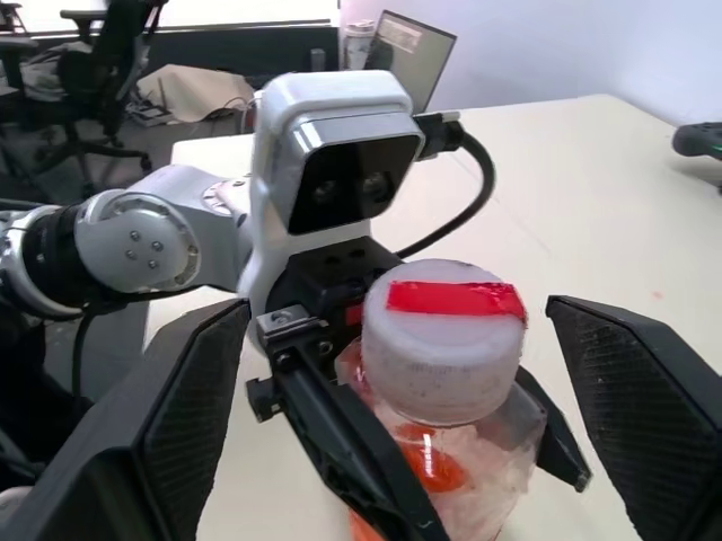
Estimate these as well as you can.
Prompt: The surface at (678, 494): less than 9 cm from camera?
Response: yes

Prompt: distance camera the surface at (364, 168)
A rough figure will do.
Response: About 14 cm.

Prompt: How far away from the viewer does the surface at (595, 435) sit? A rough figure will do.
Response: I'd estimate 8 cm.

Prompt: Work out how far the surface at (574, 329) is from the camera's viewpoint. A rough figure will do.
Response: It's 9 cm away.

